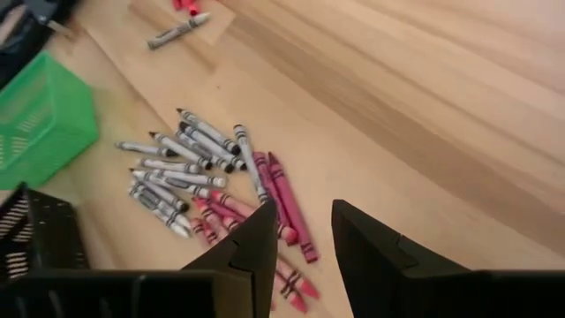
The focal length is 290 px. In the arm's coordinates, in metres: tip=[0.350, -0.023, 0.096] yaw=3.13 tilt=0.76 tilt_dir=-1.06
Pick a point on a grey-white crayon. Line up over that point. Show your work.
Grey-white crayon: at (192, 120)
Where the gripper would land: (360, 225)
Gap right in the picture ≈ -0.150 m
Gap up in the picture ≈ 0.102 m
Picture right, in the arm's axes = (cos(yaw), sin(yaw)) = (cos(3.13), sin(3.13)) = (-1.000, 0.012)
Picture up, in the arm's axes = (-sin(yaw), cos(yaw)) = (-0.012, -1.000)
Move = gap right * picture right + gap up * picture up = -0.150 * (-1.000, 0.012) + 0.102 * (-0.012, -1.000) = (0.149, -0.104) m
New position = tip + move = (0.350, -0.023) + (0.149, -0.104) = (0.499, -0.127) m
Length of the move = sqrt(0.149^2 + (-0.104)^2) = 0.182 m
Lined up before moving (within 0.02 m)? 0.182 >= 0.02, so no
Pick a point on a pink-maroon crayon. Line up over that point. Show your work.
Pink-maroon crayon: at (311, 254)
Where the gripper would land: (360, 225)
Gap right in the picture ≈ -0.035 m
Gap up in the picture ≈ -0.019 m
Picture right, in the arm's axes = (cos(yaw), sin(yaw)) = (cos(3.13), sin(3.13)) = (-1.000, 0.012)
Picture up, in the arm's axes = (-sin(yaw), cos(yaw)) = (-0.012, -1.000)
Move = gap right * picture right + gap up * picture up = -0.035 * (-1.000, 0.012) + (-0.019) * (-0.012, -1.000) = (0.035, 0.019) m
New position = tip + move = (0.350, -0.023) + (0.035, 0.019) = (0.385, -0.004) m
Length of the move = sqrt(0.035^2 + 0.019^2) = 0.040 m
Lined up before moving (within 0.02 m)? 0.040 >= 0.02, so no
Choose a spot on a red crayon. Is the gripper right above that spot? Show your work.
Red crayon: at (287, 233)
Where the gripper would land: (360, 225)
Gap right in the picture ≈ -0.050 m
Gap up in the picture ≈ -0.006 m
Picture right, in the arm's axes = (cos(yaw), sin(yaw)) = (cos(3.13), sin(3.13)) = (-1.000, 0.012)
Picture up, in the arm's axes = (-sin(yaw), cos(yaw)) = (-0.012, -1.000)
Move = gap right * picture right + gap up * picture up = -0.050 * (-1.000, 0.012) + (-0.006) * (-0.012, -1.000) = (0.050, 0.005) m
New position = tip + move = (0.350, -0.023) + (0.050, 0.005) = (0.400, -0.018) m
Length of the move = sqrt(0.050^2 + 0.005^2) = 0.050 m
Lined up (within 0.02 m)? 0.050 >= 0.02, so no
